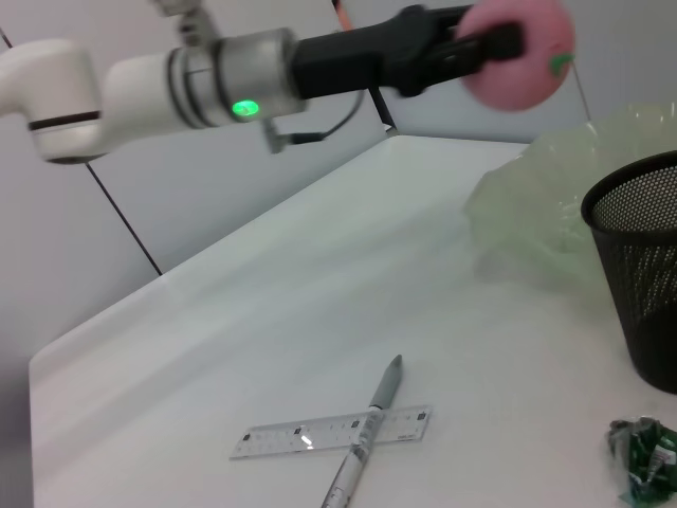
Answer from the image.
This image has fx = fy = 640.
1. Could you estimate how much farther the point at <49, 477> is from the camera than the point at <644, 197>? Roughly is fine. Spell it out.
Eighteen centimetres.
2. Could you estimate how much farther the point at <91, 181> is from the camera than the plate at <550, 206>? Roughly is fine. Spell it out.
Twenty-eight centimetres.
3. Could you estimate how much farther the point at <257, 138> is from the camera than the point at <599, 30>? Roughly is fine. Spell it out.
Thirty-five centimetres.
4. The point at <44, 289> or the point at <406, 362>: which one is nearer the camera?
The point at <406, 362>.
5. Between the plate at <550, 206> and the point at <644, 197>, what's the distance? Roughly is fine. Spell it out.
Nineteen centimetres.
